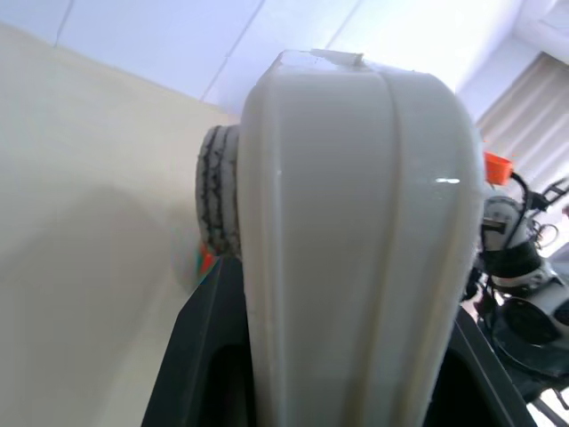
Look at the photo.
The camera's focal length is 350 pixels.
- the surface at column 350, row 12 depth estimate: 86 centimeters
- the surface at column 214, row 332 depth estimate: 6 centimeters
- the surface at column 479, row 352 depth estimate: 7 centimeters
- the surface at column 479, row 369 depth estimate: 6 centimeters
- the surface at column 246, row 365 depth estimate: 6 centimeters
- the surface at column 223, row 68 depth estimate: 82 centimeters
- the surface at column 220, row 305 observed depth: 7 centimeters
